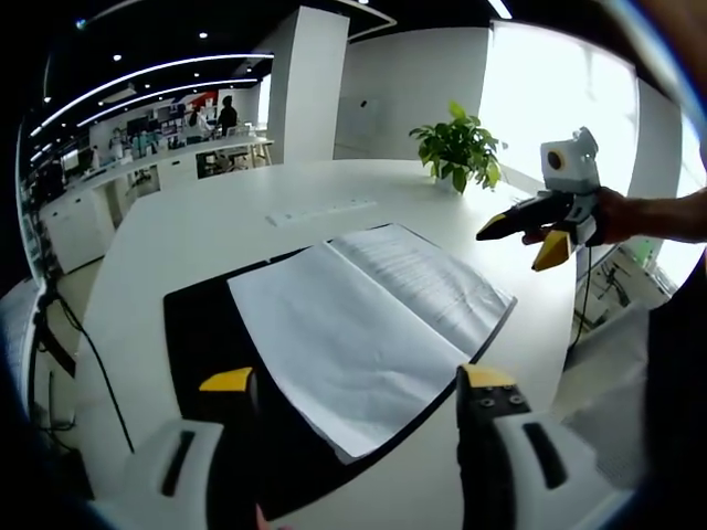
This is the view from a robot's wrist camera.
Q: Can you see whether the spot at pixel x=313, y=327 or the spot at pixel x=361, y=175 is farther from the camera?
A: spot at pixel x=361, y=175
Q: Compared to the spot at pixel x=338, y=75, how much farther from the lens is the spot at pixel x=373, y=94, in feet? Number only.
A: 1.4
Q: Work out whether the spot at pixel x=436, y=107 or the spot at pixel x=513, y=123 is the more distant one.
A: spot at pixel x=436, y=107
